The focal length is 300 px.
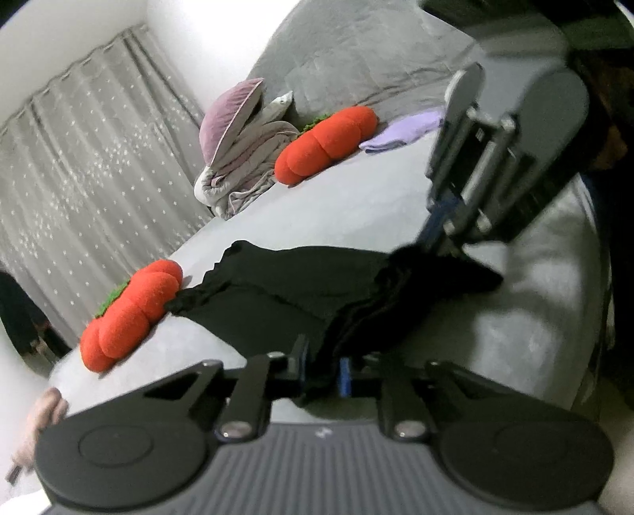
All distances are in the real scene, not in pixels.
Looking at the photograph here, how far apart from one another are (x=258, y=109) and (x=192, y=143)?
5.286ft

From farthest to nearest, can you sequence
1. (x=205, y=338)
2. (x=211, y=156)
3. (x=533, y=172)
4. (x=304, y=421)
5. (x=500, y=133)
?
(x=211, y=156)
(x=205, y=338)
(x=304, y=421)
(x=500, y=133)
(x=533, y=172)

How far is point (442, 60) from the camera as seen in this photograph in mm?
637

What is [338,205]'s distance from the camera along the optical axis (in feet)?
1.71

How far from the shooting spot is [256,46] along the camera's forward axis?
4.351ft

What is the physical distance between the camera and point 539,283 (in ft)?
0.54

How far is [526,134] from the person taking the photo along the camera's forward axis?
0.09 m

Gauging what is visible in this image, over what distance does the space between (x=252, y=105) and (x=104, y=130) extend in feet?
6.37

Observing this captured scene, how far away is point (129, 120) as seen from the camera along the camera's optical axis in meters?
1.99

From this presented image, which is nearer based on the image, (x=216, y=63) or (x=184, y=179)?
(x=216, y=63)

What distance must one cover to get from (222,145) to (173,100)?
1847 mm

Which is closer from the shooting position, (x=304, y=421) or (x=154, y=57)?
(x=304, y=421)

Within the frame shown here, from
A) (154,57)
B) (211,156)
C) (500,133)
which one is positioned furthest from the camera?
(154,57)

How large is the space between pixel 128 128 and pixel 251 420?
115.59 inches

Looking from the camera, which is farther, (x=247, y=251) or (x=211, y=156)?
(x=211, y=156)

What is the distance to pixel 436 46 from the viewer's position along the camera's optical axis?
61.5 cm

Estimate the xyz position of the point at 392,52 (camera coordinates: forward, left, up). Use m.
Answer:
(0.742, -0.222, 0.716)

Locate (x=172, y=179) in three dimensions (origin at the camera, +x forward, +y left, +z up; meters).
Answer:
(2.316, 1.360, 0.844)

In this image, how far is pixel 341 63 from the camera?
93.7 centimetres

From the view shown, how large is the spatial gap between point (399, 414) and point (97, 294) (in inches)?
111.38

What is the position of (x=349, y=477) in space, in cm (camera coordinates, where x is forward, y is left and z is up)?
(4.6, -0.5, -3.9)

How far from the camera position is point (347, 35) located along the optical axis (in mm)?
827

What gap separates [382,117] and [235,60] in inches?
53.53
